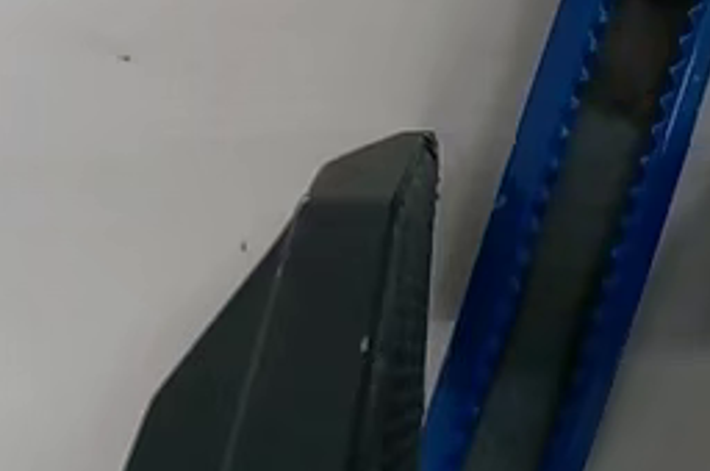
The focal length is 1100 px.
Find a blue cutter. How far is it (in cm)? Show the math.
Position in the image: (556, 286)
Edges: (540, 67), (693, 116)
Span in pixels = √((693 − 540)² + (116 − 67)²) = 161 px
Real span ≈ 1.5 cm
Distance = focal length × real span ÷ span in pixels = 1100 × 1.5 ÷ 161 = 10.2 cm
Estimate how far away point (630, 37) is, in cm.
10.4
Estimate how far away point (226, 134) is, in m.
0.116
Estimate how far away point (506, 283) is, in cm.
10.2
